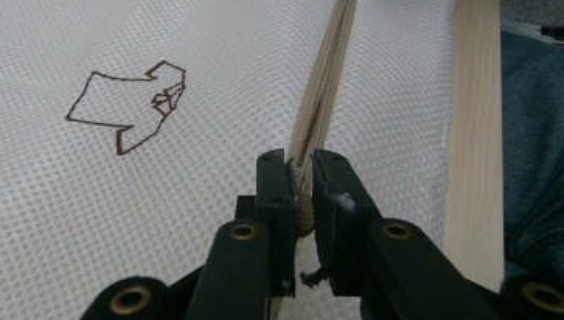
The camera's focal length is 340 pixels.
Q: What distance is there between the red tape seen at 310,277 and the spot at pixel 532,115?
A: Can't see any red tape
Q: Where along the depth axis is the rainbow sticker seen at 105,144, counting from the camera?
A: No rainbow sticker in this image
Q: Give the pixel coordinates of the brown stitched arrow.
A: 129,107
